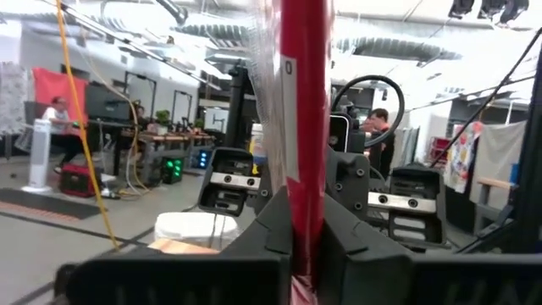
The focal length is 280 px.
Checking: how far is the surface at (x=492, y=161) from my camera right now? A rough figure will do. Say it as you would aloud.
three hundred thirty-one centimetres
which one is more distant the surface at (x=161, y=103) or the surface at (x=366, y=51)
the surface at (x=161, y=103)
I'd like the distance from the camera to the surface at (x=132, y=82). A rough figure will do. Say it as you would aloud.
five hundred fifteen centimetres
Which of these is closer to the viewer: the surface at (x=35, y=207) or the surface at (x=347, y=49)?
the surface at (x=35, y=207)
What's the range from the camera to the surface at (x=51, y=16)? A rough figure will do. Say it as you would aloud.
four hundred seventy-six centimetres
